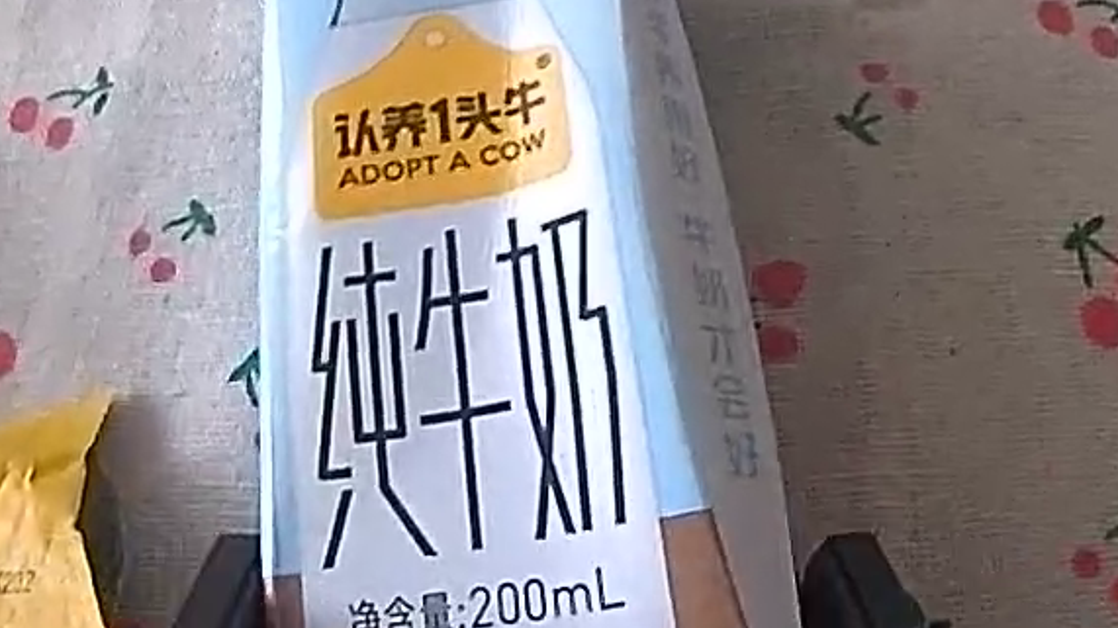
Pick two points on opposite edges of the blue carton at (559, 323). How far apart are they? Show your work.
Actual span ≈ 4.7 cm
Edge pixels: (264, 350), (749, 306)
Apparent span = √((749 − 264)² + (350 − 306)²) = 487 px
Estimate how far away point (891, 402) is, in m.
0.139
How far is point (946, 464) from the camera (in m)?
0.135
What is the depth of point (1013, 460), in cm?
13.5
